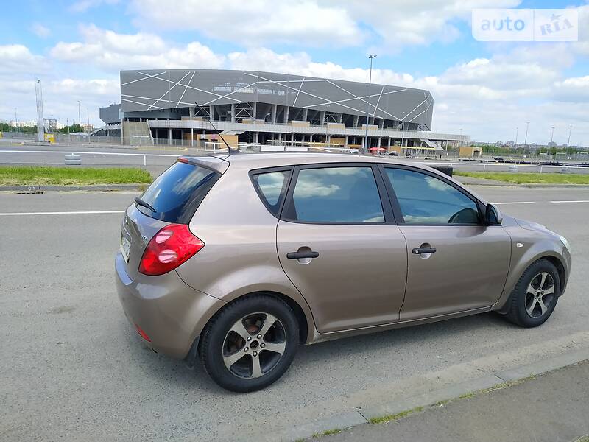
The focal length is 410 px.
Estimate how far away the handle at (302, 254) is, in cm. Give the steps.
Endpoints: (286, 256), (318, 253)
Real size ≈ 19.8 cm
Size in pixels = √((318 − 286)² + (256 − 253)²) = 32 px
Distance from the camera = focal length × real size ÷ size in pixels = 410 × 19.8 ÷ 32 = 253.7 cm
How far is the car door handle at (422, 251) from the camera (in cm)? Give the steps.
Endpoints: (412, 251), (436, 249)
Real size ≈ 17.2 cm
Size in pixels = √((436 − 412)² + (251 − 249)²) = 24 px
Distance from the camera = focal length × real size ÷ size in pixels = 410 × 17.2 ÷ 24 = 293.8 cm
